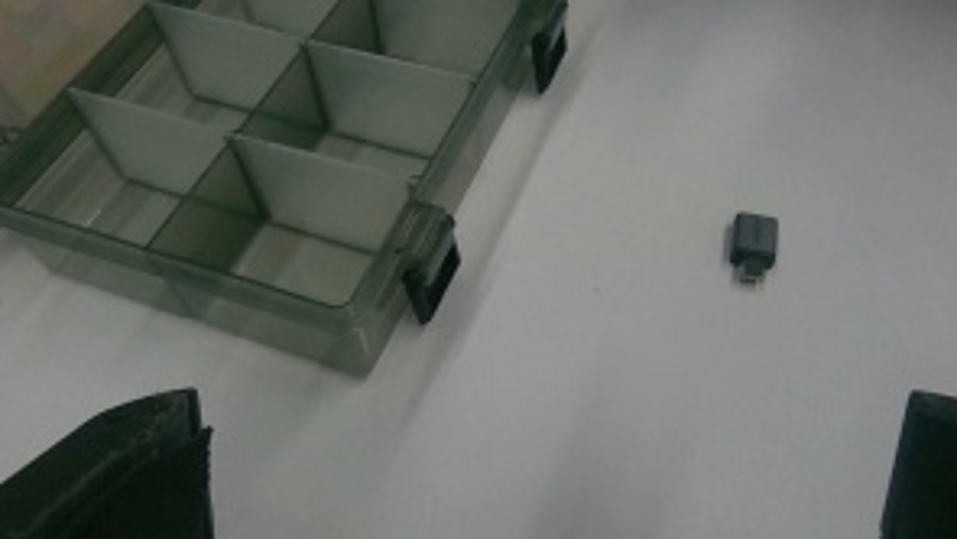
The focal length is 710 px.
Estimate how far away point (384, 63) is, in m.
0.237
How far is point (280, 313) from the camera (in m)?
0.195
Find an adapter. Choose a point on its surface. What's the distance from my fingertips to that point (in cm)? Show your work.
Where the fingertips would meet: pixel (543, 417), depth: about 11.4 cm
Adapter: pixel (754, 245), depth: about 23.8 cm
Ahead = object depth - fingertip depth = 23.8 - 11.4 = 12.4 cm
Right of the fingertips: about 8.2 cm
Down from the fingertips: about -5.0 cm
Distance = sqrt(ahead^2 + right^2 + down^2) = sqrt(12.4^2 + 8.2^2 + (-5.0)^2) = 15.7 cm
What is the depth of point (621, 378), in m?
0.225
